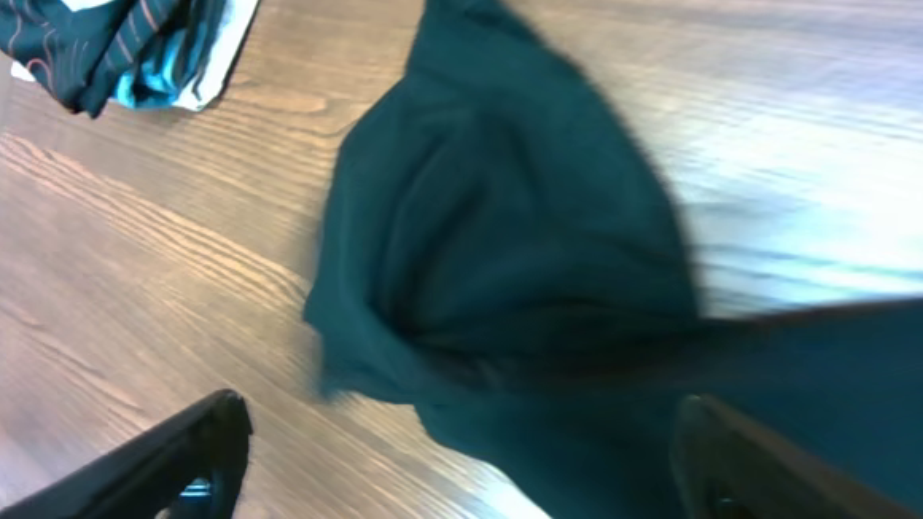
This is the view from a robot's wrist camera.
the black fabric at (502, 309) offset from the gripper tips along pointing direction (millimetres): 151
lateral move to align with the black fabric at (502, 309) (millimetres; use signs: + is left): -20
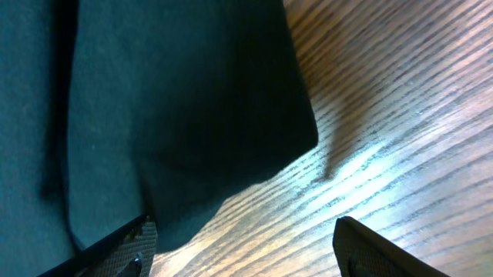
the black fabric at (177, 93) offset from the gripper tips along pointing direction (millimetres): 23
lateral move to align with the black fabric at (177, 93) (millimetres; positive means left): 26
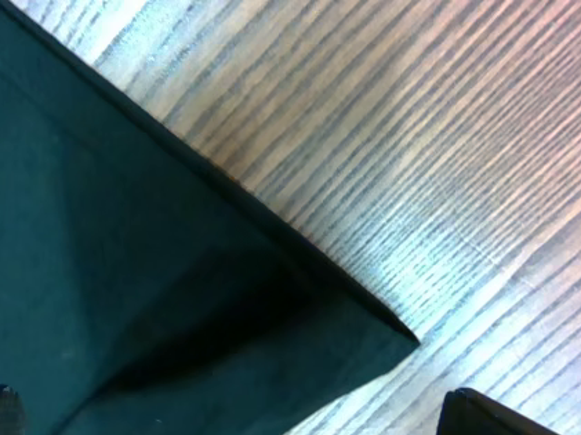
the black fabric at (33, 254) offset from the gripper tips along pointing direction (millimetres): 77
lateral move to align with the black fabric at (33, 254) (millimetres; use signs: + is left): 73
